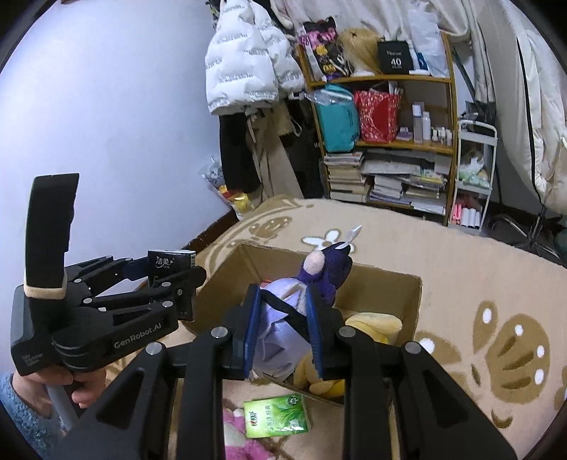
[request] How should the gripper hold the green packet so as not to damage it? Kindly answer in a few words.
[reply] Grip it gently by its edges.
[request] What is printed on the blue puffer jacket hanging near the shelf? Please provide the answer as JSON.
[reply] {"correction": "The puffer jacket hanging near the shelf is white, not blue, and no print is plainly visible on it."}
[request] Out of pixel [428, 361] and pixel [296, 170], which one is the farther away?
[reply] Pixel [296, 170]
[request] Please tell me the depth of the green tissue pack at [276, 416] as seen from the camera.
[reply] Approximately 186 millimetres
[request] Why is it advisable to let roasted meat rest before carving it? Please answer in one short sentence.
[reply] Resting helps the meat retain its juices when it is carved.
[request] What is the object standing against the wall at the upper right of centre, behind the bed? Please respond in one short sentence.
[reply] It is a shelving unit filled with various belongings.
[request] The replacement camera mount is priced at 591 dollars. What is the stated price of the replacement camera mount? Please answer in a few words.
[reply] 591 dollars.
